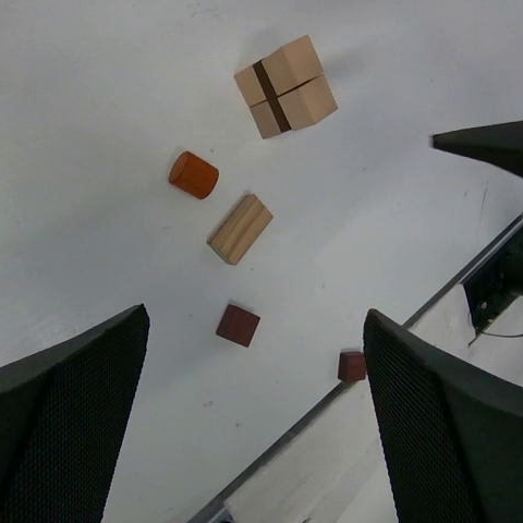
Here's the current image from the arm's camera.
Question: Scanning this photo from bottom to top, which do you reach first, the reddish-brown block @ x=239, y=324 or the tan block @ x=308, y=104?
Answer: The reddish-brown block

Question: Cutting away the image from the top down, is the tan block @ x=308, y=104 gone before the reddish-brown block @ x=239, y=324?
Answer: Yes

